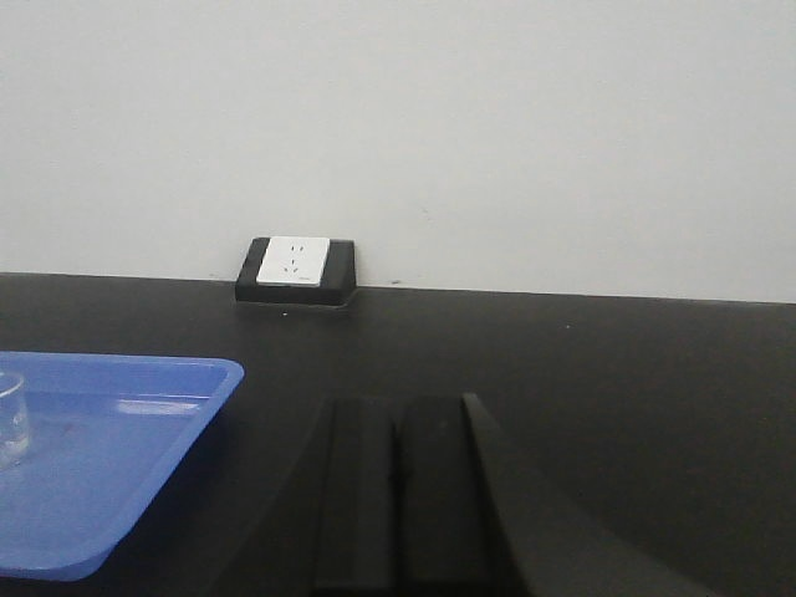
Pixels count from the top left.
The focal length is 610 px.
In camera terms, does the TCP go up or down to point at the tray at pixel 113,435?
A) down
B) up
A
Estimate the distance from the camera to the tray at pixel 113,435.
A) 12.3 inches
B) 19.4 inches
B
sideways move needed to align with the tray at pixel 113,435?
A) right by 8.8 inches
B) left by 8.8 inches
B
